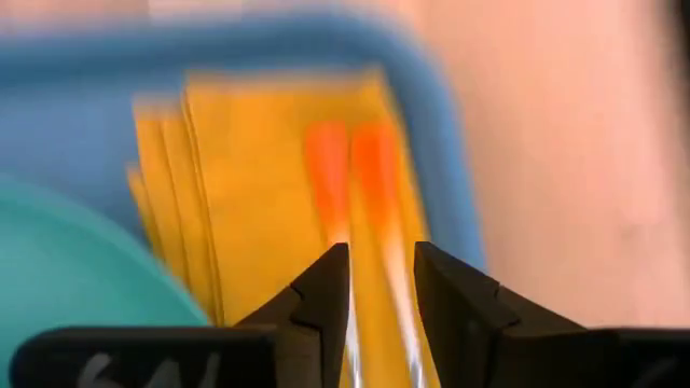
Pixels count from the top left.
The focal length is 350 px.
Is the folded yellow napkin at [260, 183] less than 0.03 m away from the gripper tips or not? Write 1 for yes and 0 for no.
0
